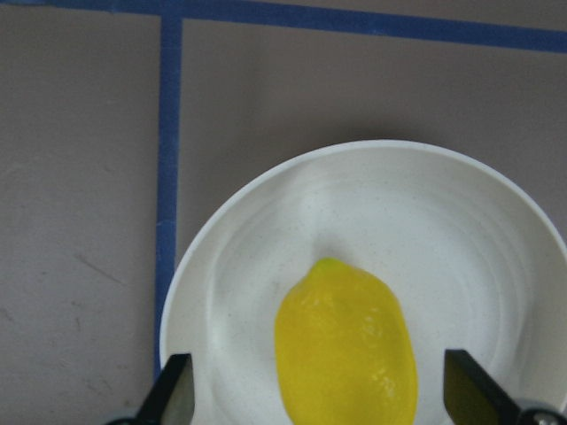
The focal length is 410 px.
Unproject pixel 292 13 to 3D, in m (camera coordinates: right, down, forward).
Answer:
(0.003, -0.090, 0.186)

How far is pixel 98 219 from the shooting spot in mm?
205

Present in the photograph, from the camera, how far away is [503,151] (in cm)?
19.9

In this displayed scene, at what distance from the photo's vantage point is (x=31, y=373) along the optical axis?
8.72 inches

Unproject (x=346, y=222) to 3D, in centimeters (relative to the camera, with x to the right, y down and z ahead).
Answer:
(3.0, 0.5, 20.1)

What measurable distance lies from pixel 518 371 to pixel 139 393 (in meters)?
0.201

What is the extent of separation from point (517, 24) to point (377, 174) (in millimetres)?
94

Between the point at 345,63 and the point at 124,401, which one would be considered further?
the point at 124,401

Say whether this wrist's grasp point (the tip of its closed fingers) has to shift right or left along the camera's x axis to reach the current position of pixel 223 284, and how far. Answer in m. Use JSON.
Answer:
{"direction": "left", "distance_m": 0.042}

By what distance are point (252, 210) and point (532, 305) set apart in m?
0.146

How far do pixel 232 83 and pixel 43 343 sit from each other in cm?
16.8

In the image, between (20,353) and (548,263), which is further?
(20,353)

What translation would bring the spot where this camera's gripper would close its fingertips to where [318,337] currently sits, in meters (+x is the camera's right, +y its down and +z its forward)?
(0.001, -0.008, 0.002)

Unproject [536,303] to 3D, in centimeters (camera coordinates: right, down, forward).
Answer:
(12.4, 4.5, 20.3)

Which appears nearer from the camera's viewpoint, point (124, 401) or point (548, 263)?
point (548, 263)

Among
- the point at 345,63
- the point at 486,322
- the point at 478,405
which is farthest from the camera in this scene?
the point at 486,322

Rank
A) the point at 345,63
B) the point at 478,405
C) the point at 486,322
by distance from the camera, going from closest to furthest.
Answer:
the point at 478,405 → the point at 345,63 → the point at 486,322

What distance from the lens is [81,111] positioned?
0.637ft

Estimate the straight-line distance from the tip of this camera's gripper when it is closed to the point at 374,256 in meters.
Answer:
0.066

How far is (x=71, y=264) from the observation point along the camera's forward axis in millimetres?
210

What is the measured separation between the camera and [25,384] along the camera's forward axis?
0.223 metres

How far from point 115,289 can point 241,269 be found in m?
0.067

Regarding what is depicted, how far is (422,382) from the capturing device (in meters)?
0.220

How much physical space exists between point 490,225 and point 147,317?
0.582ft

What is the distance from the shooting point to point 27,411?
8.91 inches

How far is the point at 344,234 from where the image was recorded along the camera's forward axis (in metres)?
0.202

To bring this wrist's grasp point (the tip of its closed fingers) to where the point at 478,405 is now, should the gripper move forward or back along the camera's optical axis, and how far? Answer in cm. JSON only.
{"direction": "back", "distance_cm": 4.2}
